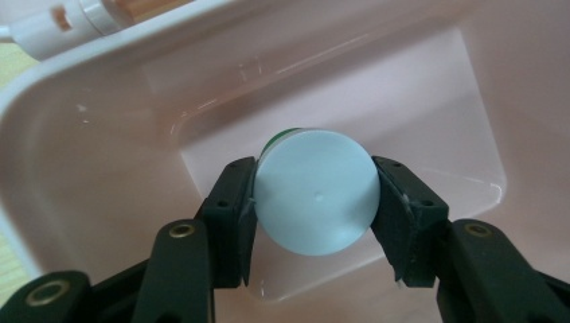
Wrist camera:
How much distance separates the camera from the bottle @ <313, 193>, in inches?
That's 3.6 inches.
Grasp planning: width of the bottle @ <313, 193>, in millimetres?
Just about 40 millimetres.
